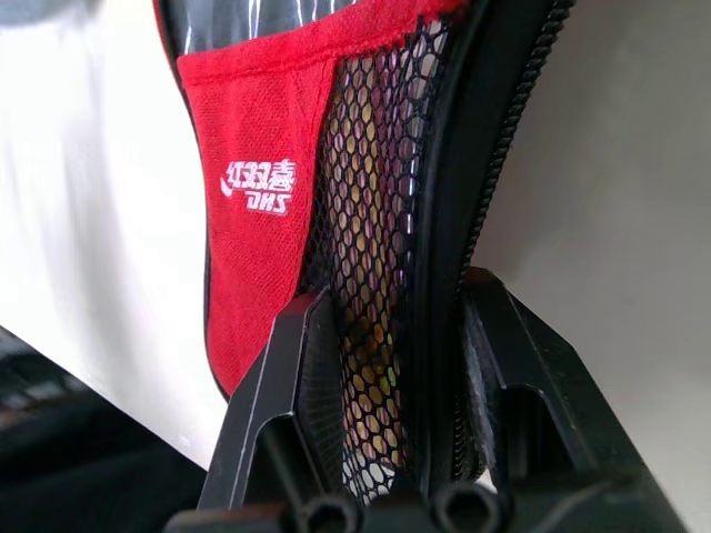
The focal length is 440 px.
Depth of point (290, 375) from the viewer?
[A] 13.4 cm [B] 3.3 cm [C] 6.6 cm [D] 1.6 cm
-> C
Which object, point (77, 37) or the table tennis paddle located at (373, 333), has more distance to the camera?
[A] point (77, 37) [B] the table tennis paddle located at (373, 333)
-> A
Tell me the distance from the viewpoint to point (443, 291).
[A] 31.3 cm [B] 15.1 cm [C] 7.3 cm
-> C
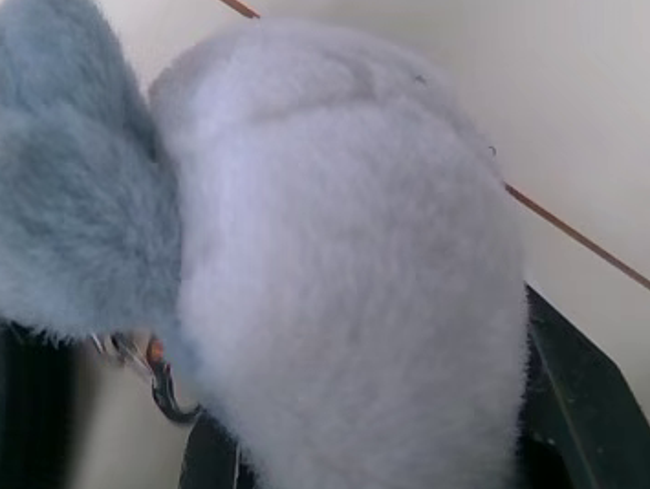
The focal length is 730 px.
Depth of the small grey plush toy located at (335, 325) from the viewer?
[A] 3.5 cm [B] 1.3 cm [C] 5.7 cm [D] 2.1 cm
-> C
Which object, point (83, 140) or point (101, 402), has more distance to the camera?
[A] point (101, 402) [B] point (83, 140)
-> A
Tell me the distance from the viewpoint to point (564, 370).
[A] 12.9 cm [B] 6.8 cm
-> B
